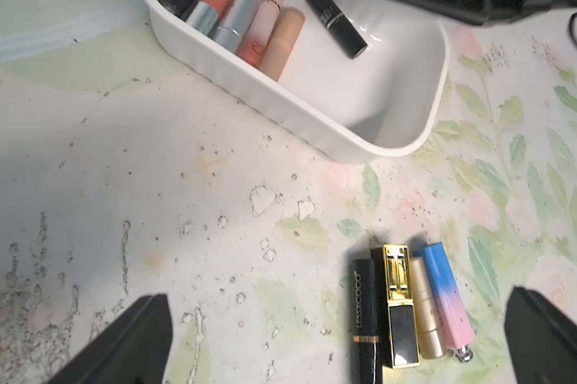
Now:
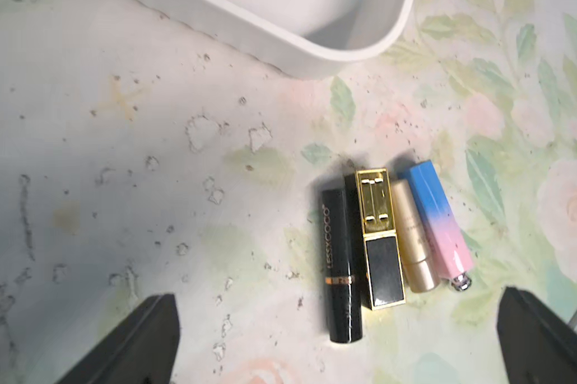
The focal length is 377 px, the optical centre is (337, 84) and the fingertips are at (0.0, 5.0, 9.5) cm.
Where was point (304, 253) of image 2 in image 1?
[335, 313]
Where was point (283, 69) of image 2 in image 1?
[328, 153]
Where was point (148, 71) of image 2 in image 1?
[225, 145]
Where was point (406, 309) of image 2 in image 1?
[417, 375]
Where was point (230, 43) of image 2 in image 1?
[289, 128]
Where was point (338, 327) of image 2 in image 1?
[363, 382]
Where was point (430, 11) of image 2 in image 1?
[442, 116]
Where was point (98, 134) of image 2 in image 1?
[184, 192]
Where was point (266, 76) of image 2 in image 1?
[313, 158]
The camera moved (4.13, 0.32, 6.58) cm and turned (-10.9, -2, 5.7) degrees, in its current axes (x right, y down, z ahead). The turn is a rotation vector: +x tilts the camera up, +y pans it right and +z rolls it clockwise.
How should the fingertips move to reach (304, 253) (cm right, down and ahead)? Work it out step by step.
Same point in image 1: (335, 313)
Lens distortion: small
Corrected for the turn = (335, 313) rotated by (10.9, 2, -5.7) degrees = (365, 223)
Shift in x = 365 - 304 = 61 px
Pixels from centre = 365 - 337 = 28 px
Depth = (focal length * move right - pixels from centre * move ahead) / shift = (377 * 4.13 - 28 * 6.58) / 61 = (1557.01 - 184.24) / 61 = 1372.77 / 61 = 22.5 cm
Right of the camera ≈ -1.9 cm
Down from the camera ≈ 9.4 cm
Offset = (right, down, depth) - fingertips = (-1.9, 9.4, 22.5) - (0.0, 5.0, 9.5) = (-1.9, 4.4, 13.0) cm
Between the fingers? no
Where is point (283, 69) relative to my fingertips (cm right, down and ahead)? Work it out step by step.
Same point in image 1: (328, 153)
Lens distortion: small
Corrected for the turn = (328, 153) rotated by (10.9, 2, -5.7) degrees = (344, 81)
Shift in x = 344 - 283 = 61 px
Pixels from centre = 344 - 337 = 7 px
Depth = (focal length * move right - pixels from centre * move ahead) / shift = (377 * 4.13 - 7 * 6.58) / 61 = (1557.01 - 46.06) / 61 = 1510.95 / 61 = 24.8 cm
Right of the camera = (x - centre x) * depth / focal length = (283 - 337) * 24.8 / 377 = -3.6 cm
Down from the camera = (y - centre y) * depth / focal length = (69 - 84) * 24.8 / 377 = -1.0 cm
Offset = (right, down, depth) - fingertips = (-3.6, -1.0, 24.8) - (0.0, 5.0, 9.5) = (-3.6, -6.0, 15.3) cm
Between the fingers? no
